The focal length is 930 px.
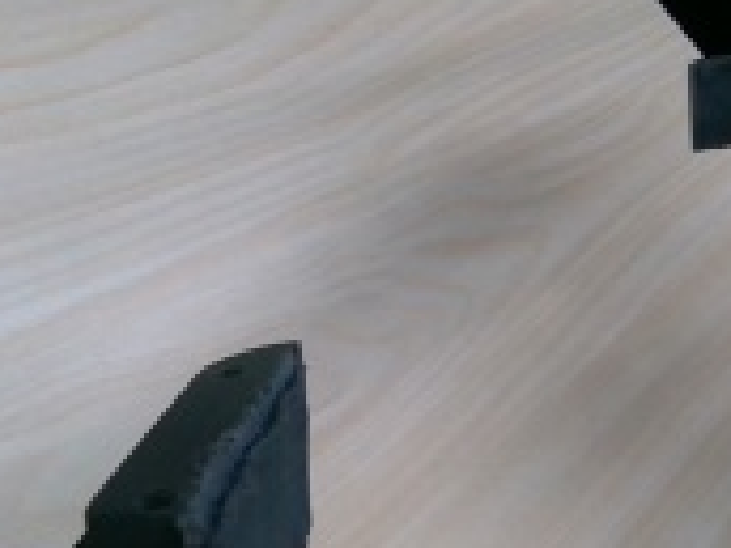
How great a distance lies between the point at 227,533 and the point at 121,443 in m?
0.178

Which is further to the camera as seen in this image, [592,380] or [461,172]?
[461,172]

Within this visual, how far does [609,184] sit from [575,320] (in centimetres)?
8.6

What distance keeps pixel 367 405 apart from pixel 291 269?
5.0 centimetres

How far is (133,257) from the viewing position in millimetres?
276

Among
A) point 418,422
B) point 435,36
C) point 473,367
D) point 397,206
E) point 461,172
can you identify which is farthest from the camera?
point 435,36

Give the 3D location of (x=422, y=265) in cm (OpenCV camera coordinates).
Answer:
(2.1, -0.3, 32.6)

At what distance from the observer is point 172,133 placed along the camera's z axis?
30.7 centimetres

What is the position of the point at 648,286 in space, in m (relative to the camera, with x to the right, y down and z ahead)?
(0.119, 0.005, 0.378)

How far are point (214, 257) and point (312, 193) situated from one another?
0.157 feet

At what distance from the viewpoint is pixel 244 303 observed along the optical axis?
28.5 centimetres

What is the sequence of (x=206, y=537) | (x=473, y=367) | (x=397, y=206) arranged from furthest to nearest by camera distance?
(x=397, y=206) → (x=473, y=367) → (x=206, y=537)

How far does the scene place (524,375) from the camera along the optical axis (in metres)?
0.320

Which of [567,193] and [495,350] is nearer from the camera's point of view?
[495,350]

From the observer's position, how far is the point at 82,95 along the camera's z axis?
300 millimetres

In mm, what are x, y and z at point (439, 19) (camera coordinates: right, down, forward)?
(34, -110, 408)

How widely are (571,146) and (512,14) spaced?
76 mm

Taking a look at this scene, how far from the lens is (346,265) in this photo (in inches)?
12.22

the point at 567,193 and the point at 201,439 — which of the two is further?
the point at 567,193

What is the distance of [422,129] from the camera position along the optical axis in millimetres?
365

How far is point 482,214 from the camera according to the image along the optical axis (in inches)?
13.93

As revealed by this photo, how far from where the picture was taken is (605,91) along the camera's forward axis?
44.2 cm

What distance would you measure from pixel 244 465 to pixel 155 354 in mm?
188
